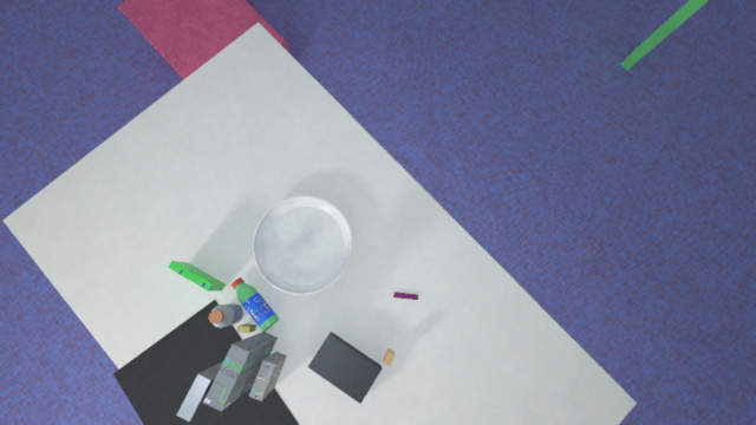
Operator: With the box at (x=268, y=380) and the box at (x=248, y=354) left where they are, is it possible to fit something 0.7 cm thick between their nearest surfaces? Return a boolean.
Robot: True
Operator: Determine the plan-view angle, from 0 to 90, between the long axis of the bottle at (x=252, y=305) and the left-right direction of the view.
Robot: 48°
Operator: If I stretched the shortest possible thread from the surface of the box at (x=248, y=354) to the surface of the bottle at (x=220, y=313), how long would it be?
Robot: 6.5 cm
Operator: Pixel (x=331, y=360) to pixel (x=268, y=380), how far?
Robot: 15.0 cm
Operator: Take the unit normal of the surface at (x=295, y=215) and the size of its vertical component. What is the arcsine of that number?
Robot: 90°
